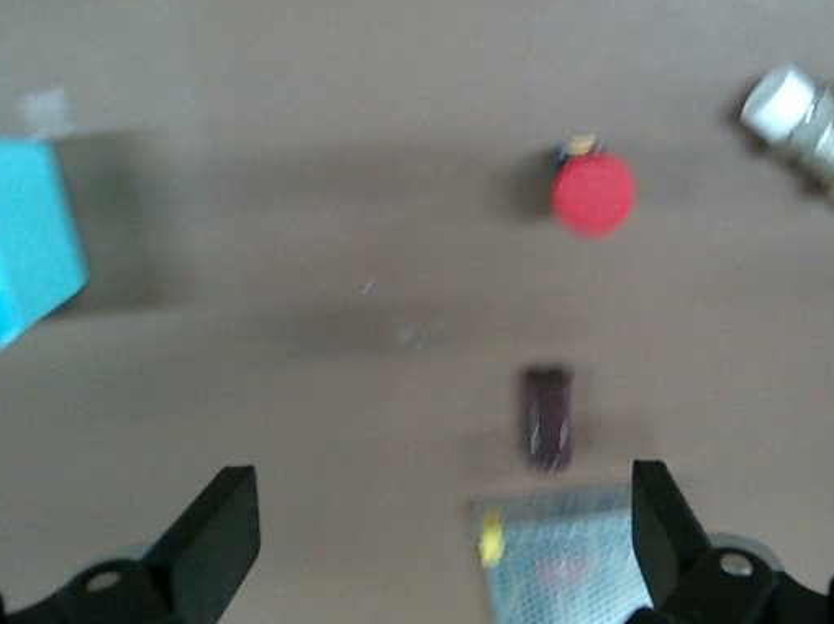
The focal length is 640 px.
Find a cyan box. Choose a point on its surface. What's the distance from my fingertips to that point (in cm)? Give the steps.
Where the fingertips would meet: pixel (448, 478), depth ≈ 16.4 cm
Cyan box: pixel (22, 264), depth ≈ 33.9 cm
Forward = object depth - fingertip depth = 33.9 - 16.4 = 17.5 cm
Right of the fingertips ≈ -24.1 cm
Down from the fingertips ≈ -4.8 cm
Distance = √(forward² + right² + down²) = √(17.5² + (-24.1)² + (-4.8)²) = 30.2 cm
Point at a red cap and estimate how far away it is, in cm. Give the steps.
Position in the image: (593, 189)
Edges: (552, 194), (634, 194)
Apparent span = 634 - 552 = 82 px
True span ≈ 4.0 cm
Distance from the camera = focal length · true span / apparent span = 640 · 4.0 / 82 = 31.2 cm
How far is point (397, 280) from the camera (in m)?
0.398
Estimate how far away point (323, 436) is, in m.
0.423
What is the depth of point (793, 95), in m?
0.343
